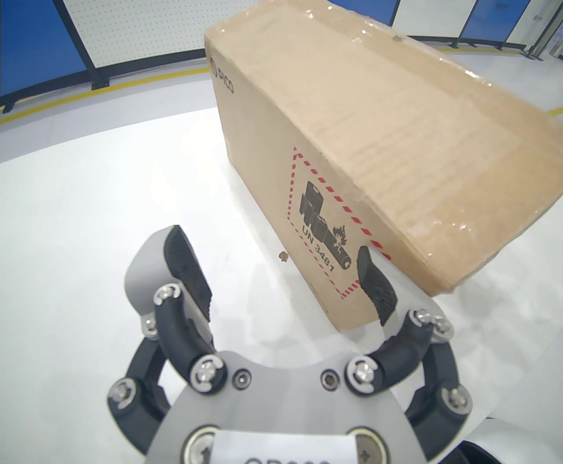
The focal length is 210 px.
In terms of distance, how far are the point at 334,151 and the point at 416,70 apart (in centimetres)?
9.3

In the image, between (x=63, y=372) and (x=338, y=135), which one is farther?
(x=63, y=372)

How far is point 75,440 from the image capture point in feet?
0.514

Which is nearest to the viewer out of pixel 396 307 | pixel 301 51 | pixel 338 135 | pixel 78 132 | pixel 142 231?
pixel 396 307

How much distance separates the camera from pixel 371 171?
0.365 ft

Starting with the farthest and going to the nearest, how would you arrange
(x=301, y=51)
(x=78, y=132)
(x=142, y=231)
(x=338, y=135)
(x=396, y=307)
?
(x=78, y=132), (x=142, y=231), (x=301, y=51), (x=338, y=135), (x=396, y=307)

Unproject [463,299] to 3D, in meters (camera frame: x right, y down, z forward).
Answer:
(0.213, 0.082, 0.242)

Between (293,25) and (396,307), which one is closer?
(396,307)

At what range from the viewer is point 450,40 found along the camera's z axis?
8.834 ft

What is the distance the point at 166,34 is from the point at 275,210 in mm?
2293

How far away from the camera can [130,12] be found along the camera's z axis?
4.497 feet

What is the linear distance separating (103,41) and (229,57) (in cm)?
225.5

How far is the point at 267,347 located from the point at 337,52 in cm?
26.3

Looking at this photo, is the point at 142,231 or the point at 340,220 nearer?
the point at 340,220

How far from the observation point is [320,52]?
15.5 centimetres

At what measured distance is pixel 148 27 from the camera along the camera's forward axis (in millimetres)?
1489

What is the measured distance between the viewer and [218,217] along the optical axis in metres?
0.282

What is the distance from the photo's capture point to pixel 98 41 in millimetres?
1404

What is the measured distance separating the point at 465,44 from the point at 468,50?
13.8 centimetres

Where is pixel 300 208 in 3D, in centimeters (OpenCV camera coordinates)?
(1.1, -2.0, 17.4)

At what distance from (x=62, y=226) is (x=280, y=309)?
0.306m

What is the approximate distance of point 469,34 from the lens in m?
2.681

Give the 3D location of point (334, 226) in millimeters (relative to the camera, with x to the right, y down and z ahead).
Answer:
(32, -4, 141)
